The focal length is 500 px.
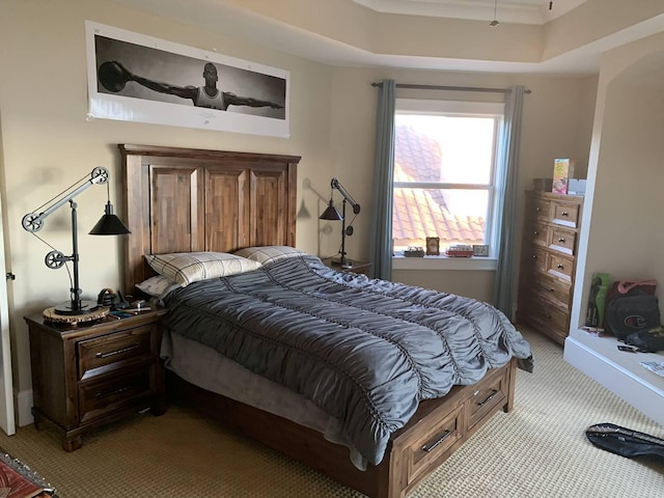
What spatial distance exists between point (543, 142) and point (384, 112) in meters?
1.51

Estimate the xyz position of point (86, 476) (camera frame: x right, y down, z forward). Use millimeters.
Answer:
(-1124, 1043, 2273)

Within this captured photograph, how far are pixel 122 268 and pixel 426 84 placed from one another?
2.96 meters

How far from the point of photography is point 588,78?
14.5 feet

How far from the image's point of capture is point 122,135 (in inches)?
117

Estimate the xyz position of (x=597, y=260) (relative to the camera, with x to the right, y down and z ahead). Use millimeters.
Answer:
(1994, 90, 3734)

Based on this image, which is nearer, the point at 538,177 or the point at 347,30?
the point at 347,30

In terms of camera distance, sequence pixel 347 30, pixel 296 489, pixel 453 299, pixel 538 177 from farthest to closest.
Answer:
pixel 538 177 → pixel 347 30 → pixel 453 299 → pixel 296 489

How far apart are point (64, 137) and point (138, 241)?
71cm

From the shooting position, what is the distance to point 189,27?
127 inches

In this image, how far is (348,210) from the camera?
4.51 m

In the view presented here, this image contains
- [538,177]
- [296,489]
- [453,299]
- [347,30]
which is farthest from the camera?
[538,177]

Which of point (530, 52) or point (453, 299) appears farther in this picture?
point (530, 52)

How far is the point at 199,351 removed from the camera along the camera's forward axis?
267cm

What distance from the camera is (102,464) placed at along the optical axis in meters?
2.38

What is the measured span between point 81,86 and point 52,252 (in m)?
0.97

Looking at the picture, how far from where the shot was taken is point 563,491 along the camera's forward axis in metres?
2.26

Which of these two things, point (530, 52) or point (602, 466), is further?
point (530, 52)

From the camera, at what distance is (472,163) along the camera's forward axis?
4.63 metres

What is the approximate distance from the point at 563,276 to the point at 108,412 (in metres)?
3.42

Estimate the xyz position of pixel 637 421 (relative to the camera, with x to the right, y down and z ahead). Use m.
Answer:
(1.80, 1.02, 2.92)

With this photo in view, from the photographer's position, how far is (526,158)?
457 centimetres

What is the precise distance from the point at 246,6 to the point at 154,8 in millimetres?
556
